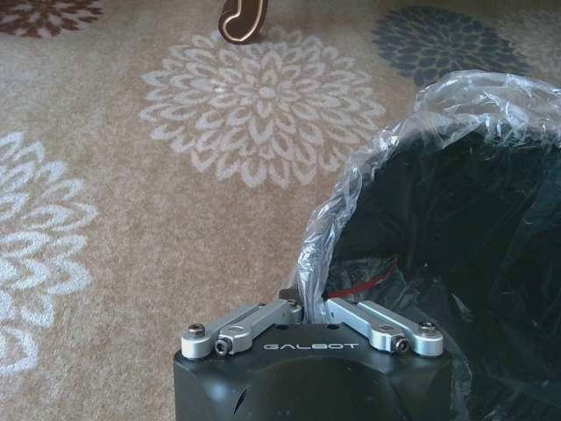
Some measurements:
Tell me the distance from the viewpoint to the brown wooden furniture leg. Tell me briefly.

The camera is separated from the brown wooden furniture leg by 0.679 m.

